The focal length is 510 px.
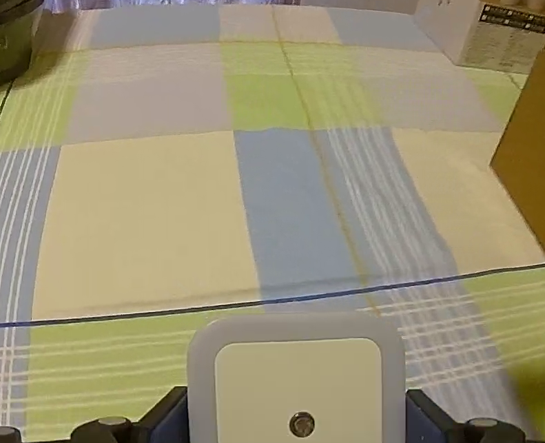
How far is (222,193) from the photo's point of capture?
38.0 cm

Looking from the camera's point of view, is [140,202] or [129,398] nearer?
[129,398]

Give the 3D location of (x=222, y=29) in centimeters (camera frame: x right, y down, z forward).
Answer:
(-6.0, -22.5, 57.3)

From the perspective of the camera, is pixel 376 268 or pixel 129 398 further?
pixel 376 268

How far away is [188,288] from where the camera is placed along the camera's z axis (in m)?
0.318

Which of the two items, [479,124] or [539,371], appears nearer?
[539,371]

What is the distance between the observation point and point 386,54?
1.904 feet

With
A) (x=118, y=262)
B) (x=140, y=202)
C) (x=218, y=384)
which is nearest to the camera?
(x=218, y=384)

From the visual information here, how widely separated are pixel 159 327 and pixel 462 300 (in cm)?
20.2

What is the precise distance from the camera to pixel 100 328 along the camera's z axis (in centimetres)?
29.0

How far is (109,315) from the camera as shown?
0.973ft

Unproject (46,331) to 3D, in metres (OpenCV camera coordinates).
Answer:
(-0.136, 0.063, 0.282)

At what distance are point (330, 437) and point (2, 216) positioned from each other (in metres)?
0.306

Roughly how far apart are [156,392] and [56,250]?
0.126 m

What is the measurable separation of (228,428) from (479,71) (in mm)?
592

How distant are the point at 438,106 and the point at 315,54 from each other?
147 mm

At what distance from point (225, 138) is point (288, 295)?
164 millimetres

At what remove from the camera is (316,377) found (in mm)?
135

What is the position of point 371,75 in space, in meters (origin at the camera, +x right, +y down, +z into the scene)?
(0.105, -0.160, 0.537)

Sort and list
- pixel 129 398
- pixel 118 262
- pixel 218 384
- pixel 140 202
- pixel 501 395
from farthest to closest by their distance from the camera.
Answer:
pixel 140 202
pixel 118 262
pixel 501 395
pixel 129 398
pixel 218 384

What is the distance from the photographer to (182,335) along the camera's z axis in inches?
11.57

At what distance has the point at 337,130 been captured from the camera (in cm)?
45.4

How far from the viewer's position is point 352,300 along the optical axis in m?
0.325
